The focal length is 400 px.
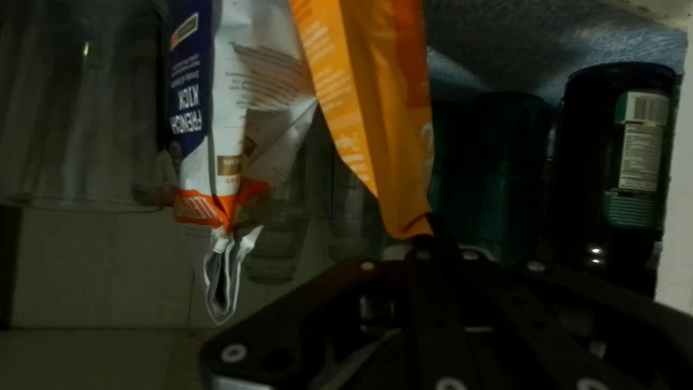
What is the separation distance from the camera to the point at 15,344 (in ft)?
1.191

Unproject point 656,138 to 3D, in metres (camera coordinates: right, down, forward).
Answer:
(0.200, -0.038, 0.258)

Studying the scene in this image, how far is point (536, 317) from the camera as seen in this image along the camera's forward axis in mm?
91

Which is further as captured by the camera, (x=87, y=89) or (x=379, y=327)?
(x=87, y=89)

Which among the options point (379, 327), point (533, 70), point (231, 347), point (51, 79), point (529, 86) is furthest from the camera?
point (529, 86)

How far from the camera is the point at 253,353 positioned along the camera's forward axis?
8.5 cm

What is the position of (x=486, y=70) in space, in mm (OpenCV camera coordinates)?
(109, -99, 312)

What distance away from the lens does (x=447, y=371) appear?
7.2cm

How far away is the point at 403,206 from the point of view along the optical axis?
145 mm

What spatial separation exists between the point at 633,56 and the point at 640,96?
27 millimetres

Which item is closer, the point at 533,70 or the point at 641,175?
the point at 641,175

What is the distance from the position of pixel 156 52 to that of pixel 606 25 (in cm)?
26.4

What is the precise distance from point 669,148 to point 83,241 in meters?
0.506

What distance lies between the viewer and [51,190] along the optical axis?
0.218m

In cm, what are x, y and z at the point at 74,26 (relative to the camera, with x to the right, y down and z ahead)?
(-15.5, -9.7, 22.6)

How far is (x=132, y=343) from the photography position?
1.275 feet

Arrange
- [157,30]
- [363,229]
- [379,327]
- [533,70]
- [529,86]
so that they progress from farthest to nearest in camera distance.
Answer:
1. [363,229]
2. [529,86]
3. [533,70]
4. [157,30]
5. [379,327]

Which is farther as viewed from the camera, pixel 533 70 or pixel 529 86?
pixel 529 86

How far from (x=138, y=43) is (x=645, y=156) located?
12.97 inches

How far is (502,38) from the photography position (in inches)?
9.83

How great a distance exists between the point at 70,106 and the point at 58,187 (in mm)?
46

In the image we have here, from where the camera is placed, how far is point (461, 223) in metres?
0.408
